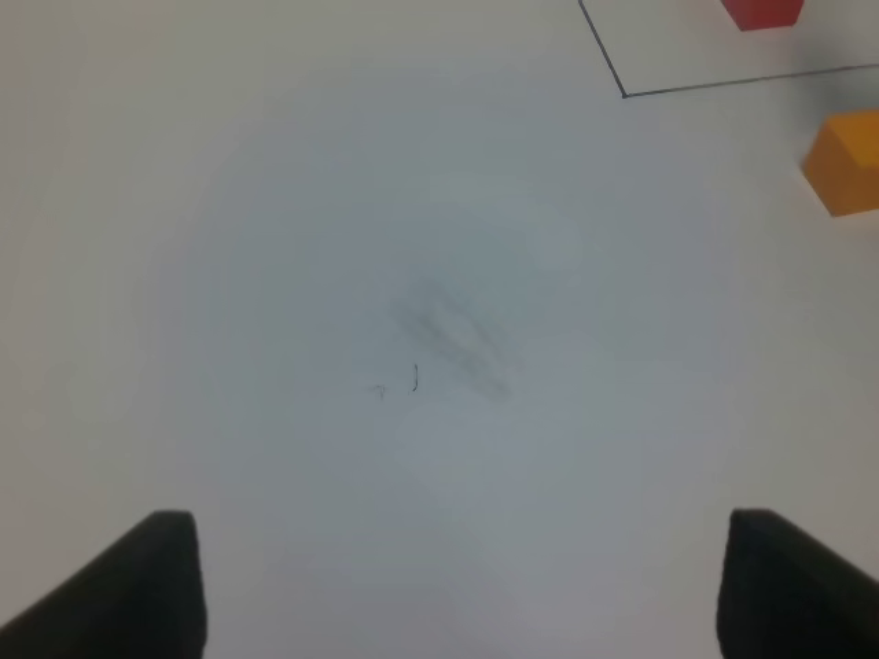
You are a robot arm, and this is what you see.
How far do I need to slide sideways to line up with the orange cube at 841,168? In m, please. That's 0.209 m to the right.
How far in the gripper's pointing direction does the orange cube at 841,168 lie beyond the fingertips? In m, please. Around 0.345 m forward.
